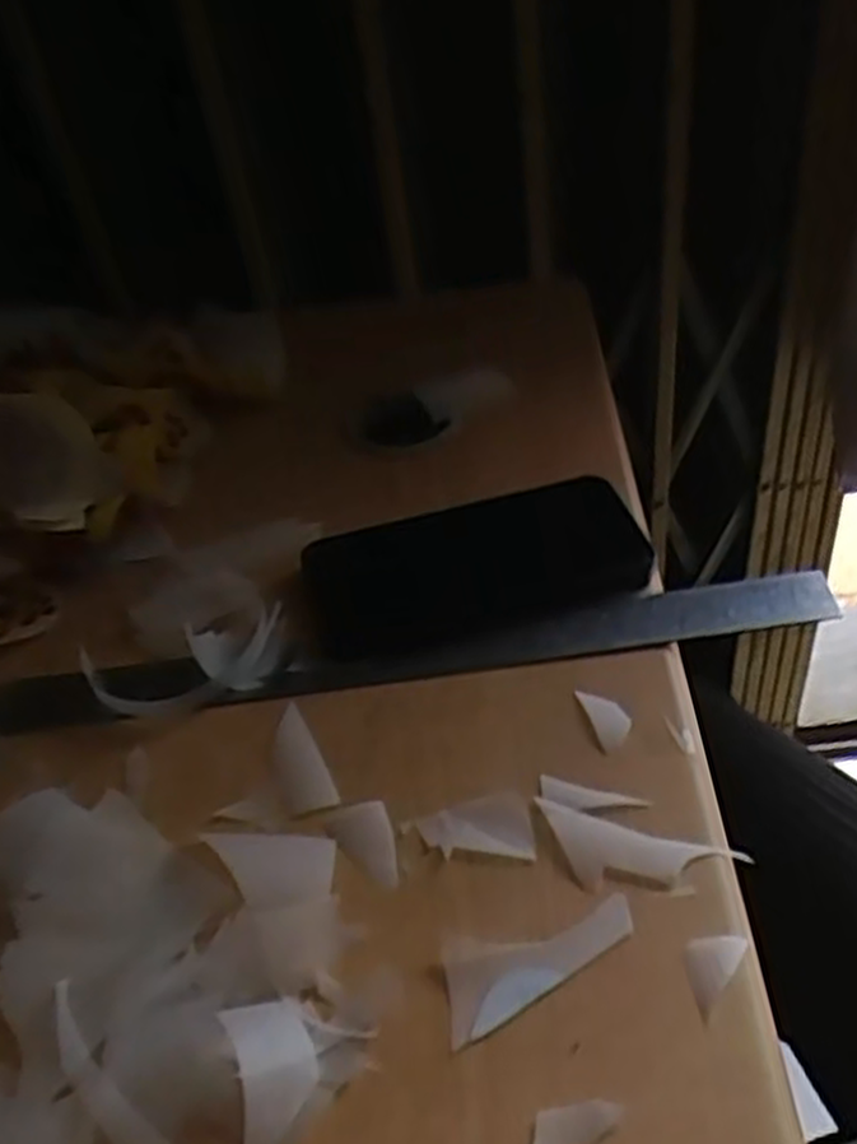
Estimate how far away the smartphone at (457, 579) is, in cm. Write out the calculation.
Edges: (307, 611), (642, 529)
Actual size across the view ≈ 16.2 cm
Apparent size = √((642 − 307)² + (611 − 529)²) = 345 px
Focal length ≈ 1010 px
Depth = focal length × actual size / apparent size = 1010 × 16.2 / 345 = 47.4 cm
